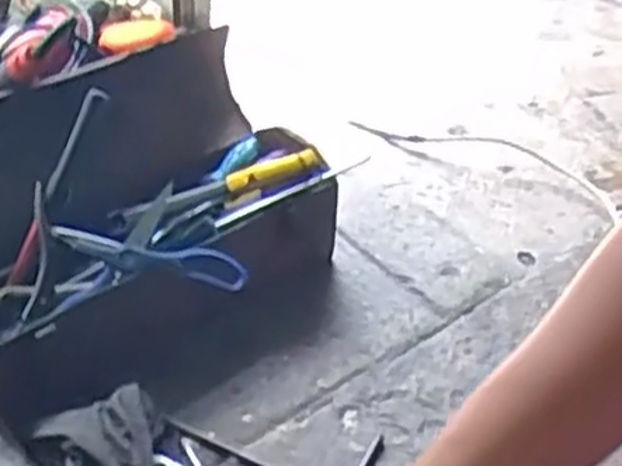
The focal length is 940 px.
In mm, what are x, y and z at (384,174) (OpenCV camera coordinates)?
(100, -80, 1277)

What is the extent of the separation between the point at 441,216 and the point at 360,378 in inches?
11.83

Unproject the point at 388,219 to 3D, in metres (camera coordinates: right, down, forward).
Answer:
(0.100, -0.017, 1.205)

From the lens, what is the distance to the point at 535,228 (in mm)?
1234

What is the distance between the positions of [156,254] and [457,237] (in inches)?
16.40

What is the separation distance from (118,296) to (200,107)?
0.315 m

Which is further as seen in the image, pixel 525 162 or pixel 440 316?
pixel 525 162

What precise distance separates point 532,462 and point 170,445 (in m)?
0.614

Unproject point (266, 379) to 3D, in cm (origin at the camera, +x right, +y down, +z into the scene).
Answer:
(-4.7, 15.5, 100.3)

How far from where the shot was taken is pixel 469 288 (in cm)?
111.9

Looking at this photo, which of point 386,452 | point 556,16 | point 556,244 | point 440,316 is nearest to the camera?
point 386,452

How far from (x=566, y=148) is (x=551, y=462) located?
1049 mm

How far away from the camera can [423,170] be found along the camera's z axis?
1.273 metres

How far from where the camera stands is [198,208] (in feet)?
3.395

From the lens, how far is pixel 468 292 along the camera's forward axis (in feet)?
3.650

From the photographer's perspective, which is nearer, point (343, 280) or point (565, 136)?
point (343, 280)

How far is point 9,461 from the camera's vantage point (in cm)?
87.4

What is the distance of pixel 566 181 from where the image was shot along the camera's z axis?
129.5 cm

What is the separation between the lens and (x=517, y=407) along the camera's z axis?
1.150 feet

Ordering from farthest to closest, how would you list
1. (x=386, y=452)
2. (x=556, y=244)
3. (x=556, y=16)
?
(x=556, y=16) > (x=556, y=244) > (x=386, y=452)

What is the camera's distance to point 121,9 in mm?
1219

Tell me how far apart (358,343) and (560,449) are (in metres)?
0.684

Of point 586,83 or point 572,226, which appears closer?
point 572,226
